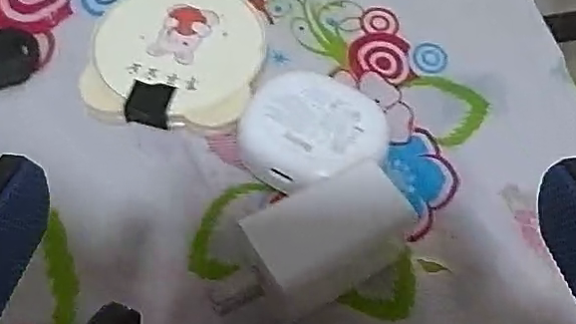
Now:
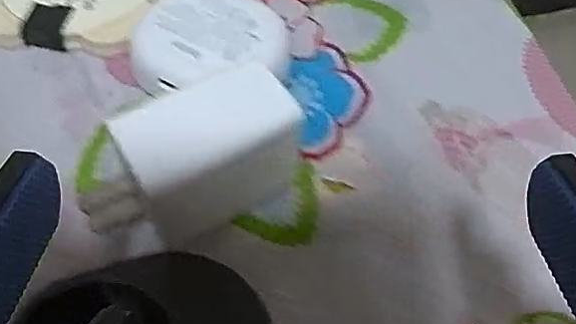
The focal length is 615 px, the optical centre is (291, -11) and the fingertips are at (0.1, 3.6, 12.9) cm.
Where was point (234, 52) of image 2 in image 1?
[341, 144]
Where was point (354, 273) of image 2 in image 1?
out of view
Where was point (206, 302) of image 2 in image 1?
out of view
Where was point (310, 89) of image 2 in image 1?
[404, 173]
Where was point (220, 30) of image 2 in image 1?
[327, 122]
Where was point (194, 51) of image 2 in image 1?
[305, 143]
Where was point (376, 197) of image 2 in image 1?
[464, 275]
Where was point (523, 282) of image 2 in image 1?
out of view
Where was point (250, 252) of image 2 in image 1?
out of view
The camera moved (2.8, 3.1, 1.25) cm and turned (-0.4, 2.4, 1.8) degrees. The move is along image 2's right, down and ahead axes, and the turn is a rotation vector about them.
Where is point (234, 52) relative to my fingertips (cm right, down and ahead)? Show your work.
Same point in image 1: (341, 144)
Lens distortion: small
With the camera's turn undone = (341, 144) rotated by (0.4, -2.4, -1.8) degrees = (320, 138)
Parallax in x = 320 - 234 = 86 px
Pixels from centre = 320 - 291 = 29 px
Depth = (focal length * move right - pixels from centre * move ahead) / parallax = (615 * 2.8 - 29 * 1.25) / 86 = (1722 - 36.25) / 86 = 1685.75 / 86 = 19.6 cm
Right of the camera = (x - centre x) * depth / focal length = (234 - 291) * 19.6 / 615 = -1.8 cm
Down from the camera = (y - centre y) * depth / focal length = (52 - (-11)) * 19.6 / 615 = 2.0 cm
From the fingertips = (right, down, depth) - fingertips = (-1.8, 2.0, 19.6) - (0.1, 3.6, 12.9) = (-1.9, -1.6, 6.7) cm
If I closed now, would that point be between the fingertips? no
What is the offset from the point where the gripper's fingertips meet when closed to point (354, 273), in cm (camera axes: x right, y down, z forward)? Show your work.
Same point in image 1: out of view, so can't triangulate
Estimated depth ≈ 15.9 cm
Right of the camera ≈ 1.8 cm
Down from the camera ≈ 8.0 cm
From the fingertips = (right, down, depth) - fingertips = (1.8, 8.0, 15.9) - (0.1, 3.6, 12.9) = (1.7, 4.4, 3.0) cm
If I closed now, would that point be between the fingertips? no
